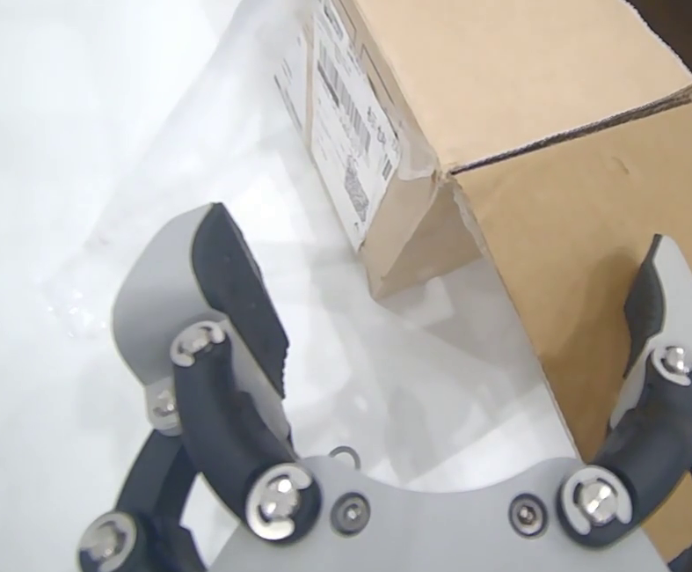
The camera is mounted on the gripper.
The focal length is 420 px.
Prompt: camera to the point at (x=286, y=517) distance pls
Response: Approximately 64 mm

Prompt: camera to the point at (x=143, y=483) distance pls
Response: Approximately 86 mm

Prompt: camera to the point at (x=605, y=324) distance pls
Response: Approximately 107 mm

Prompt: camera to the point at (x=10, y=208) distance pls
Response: Approximately 266 mm

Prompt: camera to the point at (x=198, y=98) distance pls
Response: Approximately 293 mm

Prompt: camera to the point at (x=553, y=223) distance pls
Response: Approximately 110 mm

